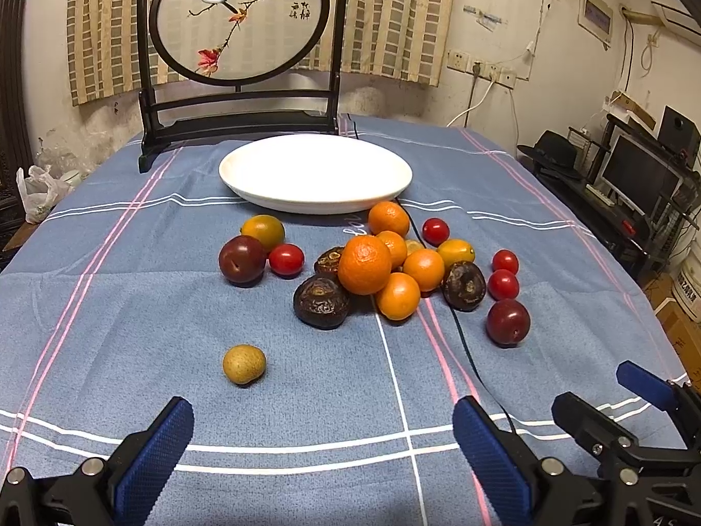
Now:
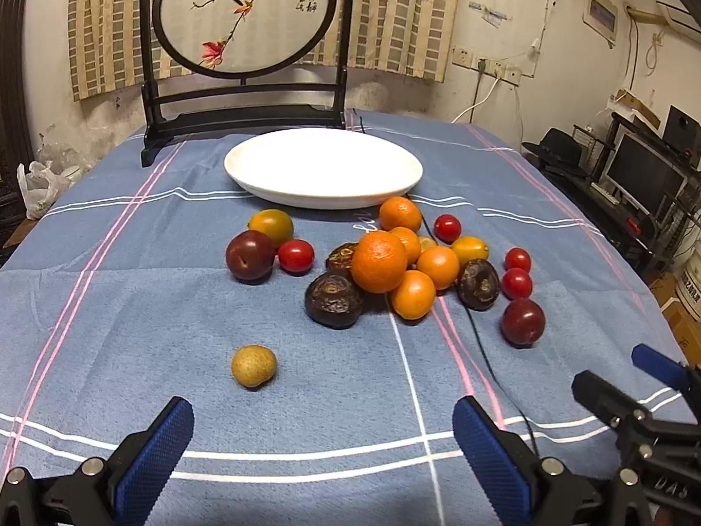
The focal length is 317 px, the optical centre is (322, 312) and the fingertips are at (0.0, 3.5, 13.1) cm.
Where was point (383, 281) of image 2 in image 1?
[368, 283]
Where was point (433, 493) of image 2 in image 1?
[415, 486]
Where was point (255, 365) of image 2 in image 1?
[245, 363]
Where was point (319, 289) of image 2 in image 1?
[307, 291]
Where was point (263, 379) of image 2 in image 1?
[252, 376]
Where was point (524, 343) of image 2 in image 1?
[509, 343]
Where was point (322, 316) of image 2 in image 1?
[309, 317]
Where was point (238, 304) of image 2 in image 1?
[231, 307]
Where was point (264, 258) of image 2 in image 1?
[256, 261]
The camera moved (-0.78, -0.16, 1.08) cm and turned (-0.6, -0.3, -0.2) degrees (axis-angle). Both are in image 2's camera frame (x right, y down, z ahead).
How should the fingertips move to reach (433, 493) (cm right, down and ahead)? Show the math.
In image 1: (415, 486)
Lens distortion: too large to triangulate
Depth by eye: about 15.2 cm
Right of the camera: about 6.4 cm
Down from the camera: about 10.4 cm
Offset = (right, down, depth) - fingertips = (6.4, 10.4, 15.2) - (0.0, 3.5, 13.1) = (6.4, 6.9, 2.1) cm
Is that point where the fingertips would close? no
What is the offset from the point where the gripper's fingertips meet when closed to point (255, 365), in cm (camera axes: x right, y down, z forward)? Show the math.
In image 1: (245, 363)
Lens distortion: small
Corrected for the turn = (245, 363) rotated by (0.6, 0.3, 0.2) degrees = (247, 359)
Parallax in x = 247 - 255 = -8 px, too small to triangulate
Depth by eye: about 18.4 cm
Right of the camera: about -4.0 cm
Down from the camera: about 3.2 cm
Offset = (right, down, depth) - fingertips = (-4.0, 3.2, 18.4) - (0.0, 3.5, 13.1) = (-4.0, -0.3, 5.3) cm
Is that point where the fingertips would close? no
